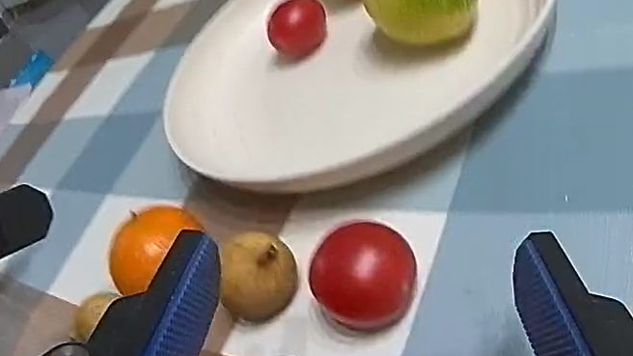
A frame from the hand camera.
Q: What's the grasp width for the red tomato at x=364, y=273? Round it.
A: 3 cm
